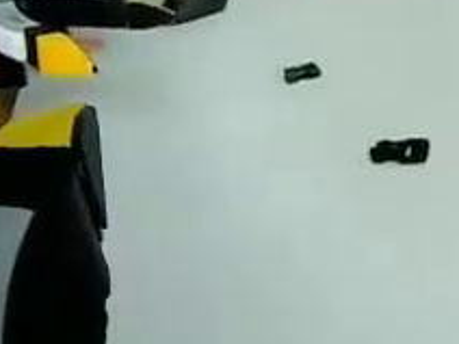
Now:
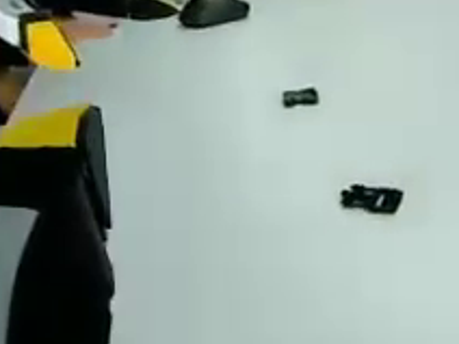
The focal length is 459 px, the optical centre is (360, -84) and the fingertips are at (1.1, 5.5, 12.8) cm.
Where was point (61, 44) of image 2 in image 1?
[76, 53]
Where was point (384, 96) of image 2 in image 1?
[383, 63]
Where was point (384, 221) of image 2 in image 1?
[415, 171]
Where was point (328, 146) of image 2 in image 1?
[336, 113]
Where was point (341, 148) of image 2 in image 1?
[350, 113]
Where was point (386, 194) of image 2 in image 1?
[413, 145]
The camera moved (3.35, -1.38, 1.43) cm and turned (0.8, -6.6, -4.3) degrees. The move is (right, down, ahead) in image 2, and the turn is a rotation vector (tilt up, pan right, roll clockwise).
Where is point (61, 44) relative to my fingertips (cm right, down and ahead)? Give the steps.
In image 1: (76, 53)
Lens distortion: too large to triangulate
Depth by eye ≈ 25.1 cm
Right of the camera ≈ -20.1 cm
Down from the camera ≈ 8.6 cm
Offset = (right, down, depth) - fingertips = (-20.1, 8.6, 25.1) - (1.1, 5.5, 12.8) = (-21.2, 3.1, 12.3) cm
Would the fingertips close on that exact spot? no
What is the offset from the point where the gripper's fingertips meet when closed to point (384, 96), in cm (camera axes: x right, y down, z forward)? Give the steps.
In image 1: (383, 63)
Lens distortion: large, but it mostly cancels out here
Corrected for the turn = (383, 63) rotated by (-0.8, 6.6, 4.3) degrees = (425, 75)
Disparity in x = 425 - 384 = 41 px
Pixels from centre = 425 - 360 = 65 px
Depth = (focal length * move right - pixels from centre * move ahead) / disparity = (459 * 3.35 - 65 * 1.43) / 41 = (1537.65 - 92.95) / 41 = 1444.7 / 41 = 35.2 cm
Right of the camera ≈ 1.9 cm
Down from the camera ≈ 14.6 cm
Offset = (right, down, depth) - fingertips = (1.9, 14.6, 35.2) - (1.1, 5.5, 12.8) = (0.8, 9.1, 22.4) cm
Would the fingertips close on that exact spot? no
